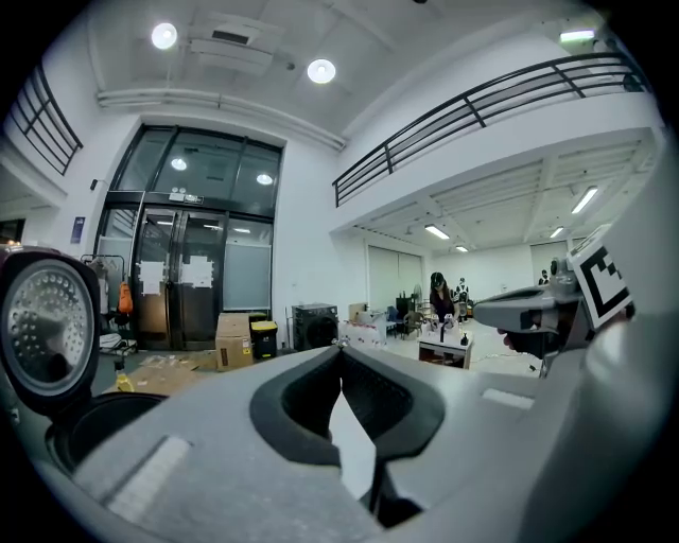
which is deeper the surface at (282, 346) or the surface at (233, 365) -> surface at (282, 346)
which is deeper the surface at (278, 181) or the surface at (472, 358) -> surface at (278, 181)
which is deeper the surface at (411, 282) or the surface at (348, 206) -> surface at (411, 282)
Would you say the surface at (305, 169) sits under 100 cm away from the camera? Write 1 for yes and 0 for no. -> 0
Distance between the surface at (278, 181) and the surface at (233, 365) please
[cm] No need to be exact. -> 356
